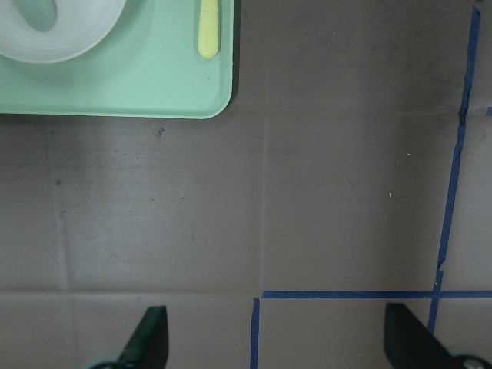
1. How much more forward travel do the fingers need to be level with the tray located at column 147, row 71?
251 mm.
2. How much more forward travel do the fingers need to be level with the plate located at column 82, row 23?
240 mm.
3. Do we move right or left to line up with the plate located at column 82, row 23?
Left.
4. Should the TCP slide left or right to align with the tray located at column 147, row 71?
Left.
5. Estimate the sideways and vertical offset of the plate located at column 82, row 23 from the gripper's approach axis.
Left 190 mm, up 207 mm.
